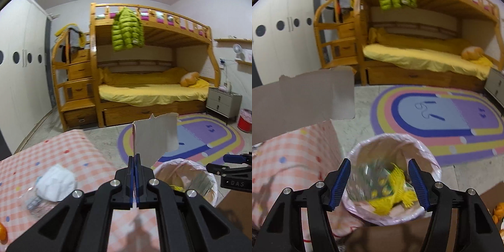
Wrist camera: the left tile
Operator: depth from camera for the surface at (x=206, y=128)
In centimetres, please. Just the number.
Robot: 115.3
Operator: Which is nearest the camera out of the pink checked table at (x=60, y=153) and the surface at (x=152, y=193)?
Robot: surface at (x=152, y=193)
Operator: Taking depth into account, what's the distance between the white crumpled tissue at (x=56, y=184) and the pink checked table at (x=60, y=153) in centimetres? Just the number.
Robot: 13.5
Operator: How far into the scene is the grey nightstand at (x=224, y=101), counting from the camera in centimetres? Just the number.
Robot: 115.6
Operator: Does the white crumpled tissue at (x=56, y=184) or the surface at (x=206, y=45) sit farther from the camera?
Robot: surface at (x=206, y=45)
